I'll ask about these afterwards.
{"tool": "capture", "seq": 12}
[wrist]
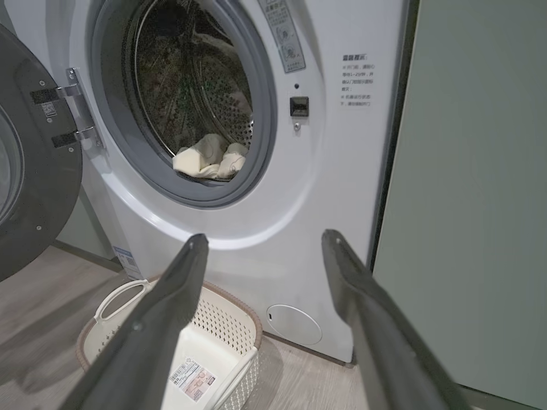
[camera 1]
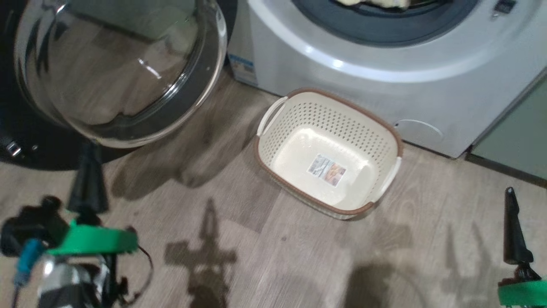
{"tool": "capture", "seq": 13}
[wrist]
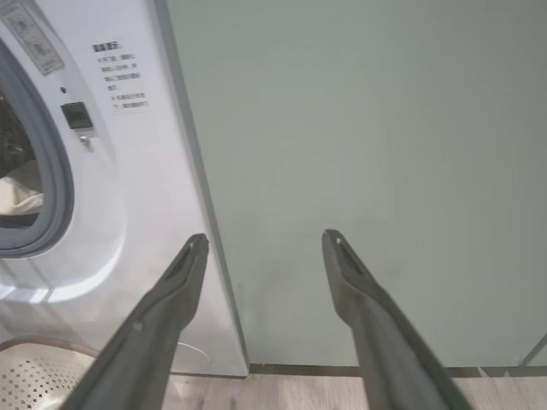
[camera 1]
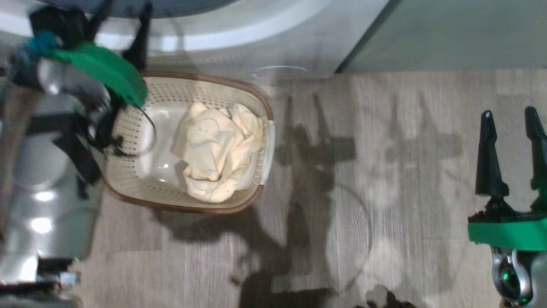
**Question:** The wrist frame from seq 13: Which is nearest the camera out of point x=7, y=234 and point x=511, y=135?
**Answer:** Point x=511, y=135

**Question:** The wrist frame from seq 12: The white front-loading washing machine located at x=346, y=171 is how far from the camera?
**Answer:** 12.9 inches

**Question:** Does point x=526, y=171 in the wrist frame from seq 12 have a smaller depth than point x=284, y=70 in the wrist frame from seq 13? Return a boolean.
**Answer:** False

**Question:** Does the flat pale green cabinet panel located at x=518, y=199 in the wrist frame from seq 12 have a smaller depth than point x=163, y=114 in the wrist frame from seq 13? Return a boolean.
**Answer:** False

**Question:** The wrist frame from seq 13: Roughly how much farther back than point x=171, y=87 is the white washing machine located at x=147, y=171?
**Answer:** 1.7 inches

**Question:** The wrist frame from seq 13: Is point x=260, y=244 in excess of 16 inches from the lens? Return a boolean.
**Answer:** False

